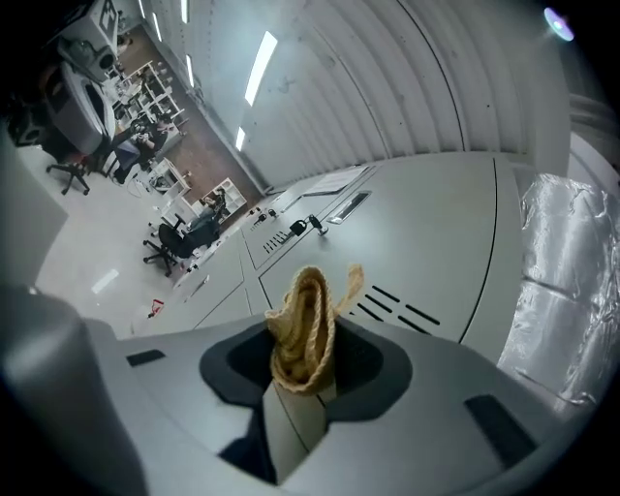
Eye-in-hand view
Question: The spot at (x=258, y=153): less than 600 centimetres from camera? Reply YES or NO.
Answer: YES

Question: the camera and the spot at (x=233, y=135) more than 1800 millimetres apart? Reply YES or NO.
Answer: YES

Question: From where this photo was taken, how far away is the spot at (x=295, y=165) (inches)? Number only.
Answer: 108.3

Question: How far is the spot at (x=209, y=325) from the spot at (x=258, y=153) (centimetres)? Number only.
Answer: 452.9

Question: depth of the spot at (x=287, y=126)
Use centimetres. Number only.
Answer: 202.6

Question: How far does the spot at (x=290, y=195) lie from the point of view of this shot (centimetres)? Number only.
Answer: 67.5

